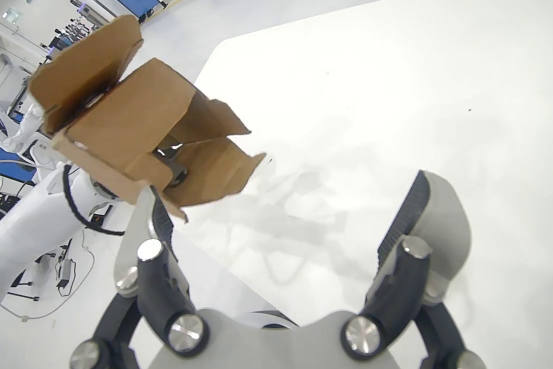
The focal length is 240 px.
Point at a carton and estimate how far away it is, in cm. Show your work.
Position in the image: (110, 125)
Opposite edges: (62, 52), (217, 199)
Apparent size = √((217 − 62)² + (199 − 52)²) = 214 px
True size ≈ 12.3 cm
Distance from the camera = focal length × true size ÷ apparent size = 240 × 12.3 ÷ 214 = 13.8 cm
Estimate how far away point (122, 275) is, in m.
0.081
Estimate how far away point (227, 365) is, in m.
0.051
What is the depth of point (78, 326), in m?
1.847
